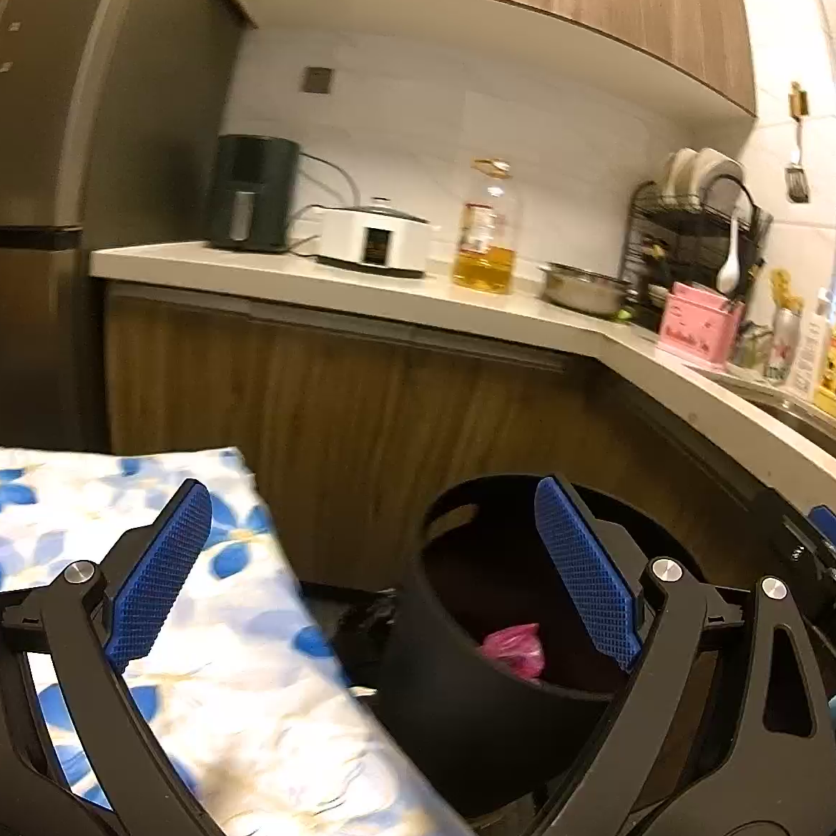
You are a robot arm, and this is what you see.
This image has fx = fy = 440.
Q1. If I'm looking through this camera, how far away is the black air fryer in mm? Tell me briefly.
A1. About 974 mm from the camera.

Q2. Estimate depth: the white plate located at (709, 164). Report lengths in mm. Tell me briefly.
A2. Roughly 767 mm from the viewpoint.

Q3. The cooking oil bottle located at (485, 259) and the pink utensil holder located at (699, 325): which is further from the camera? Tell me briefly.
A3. The cooking oil bottle is the farther one.

